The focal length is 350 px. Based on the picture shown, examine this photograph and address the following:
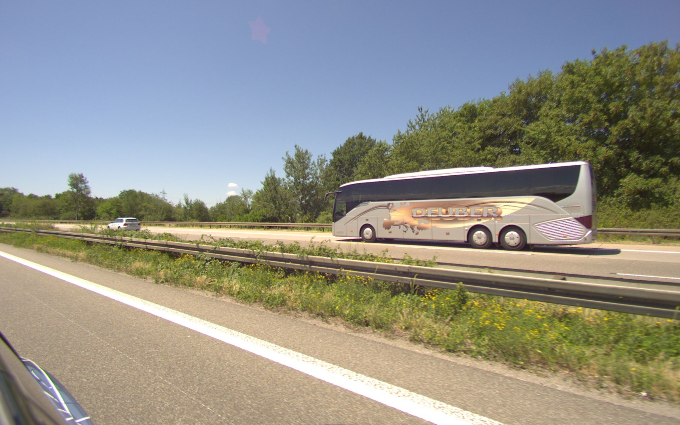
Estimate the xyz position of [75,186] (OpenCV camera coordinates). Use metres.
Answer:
(-57.43, -5.37, 78.18)

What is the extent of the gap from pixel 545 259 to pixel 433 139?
2110cm

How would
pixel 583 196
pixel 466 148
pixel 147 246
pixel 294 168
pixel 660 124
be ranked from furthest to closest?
pixel 294 168
pixel 466 148
pixel 660 124
pixel 583 196
pixel 147 246

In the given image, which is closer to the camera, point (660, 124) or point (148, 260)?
point (148, 260)

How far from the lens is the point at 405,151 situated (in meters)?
32.4

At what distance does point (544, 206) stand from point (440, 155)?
665 inches

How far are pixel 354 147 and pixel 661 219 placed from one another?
57.4 meters

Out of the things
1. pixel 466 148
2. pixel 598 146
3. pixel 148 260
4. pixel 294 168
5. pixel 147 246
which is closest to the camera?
pixel 148 260

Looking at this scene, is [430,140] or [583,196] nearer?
[583,196]

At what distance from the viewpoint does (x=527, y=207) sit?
1447cm

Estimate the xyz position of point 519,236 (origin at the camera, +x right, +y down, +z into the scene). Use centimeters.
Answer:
(768, 102, 1470)

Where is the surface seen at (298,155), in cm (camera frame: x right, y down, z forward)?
(-418, -612, 4006)

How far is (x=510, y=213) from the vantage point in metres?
14.8

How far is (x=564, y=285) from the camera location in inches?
165

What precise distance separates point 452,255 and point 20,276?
13317 mm

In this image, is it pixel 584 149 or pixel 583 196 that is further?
pixel 584 149

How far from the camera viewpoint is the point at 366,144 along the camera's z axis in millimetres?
64876

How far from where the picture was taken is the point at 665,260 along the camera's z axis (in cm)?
1139

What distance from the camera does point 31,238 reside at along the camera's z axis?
69.5 ft

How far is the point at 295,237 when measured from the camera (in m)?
25.8

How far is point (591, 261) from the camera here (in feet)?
37.6

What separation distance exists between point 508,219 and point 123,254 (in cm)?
1483

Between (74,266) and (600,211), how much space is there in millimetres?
17699
